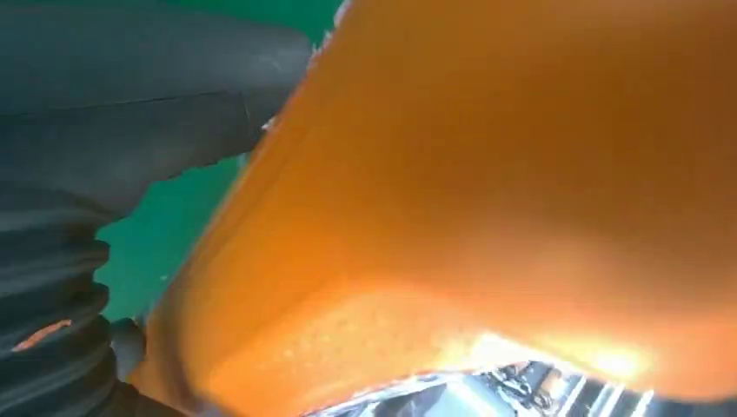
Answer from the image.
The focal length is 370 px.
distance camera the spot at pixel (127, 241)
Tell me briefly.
That's 12.5 inches.
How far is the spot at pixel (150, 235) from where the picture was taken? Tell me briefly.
Roughly 13.1 inches.
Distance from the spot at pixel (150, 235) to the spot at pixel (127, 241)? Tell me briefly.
About 0.8 inches apart.
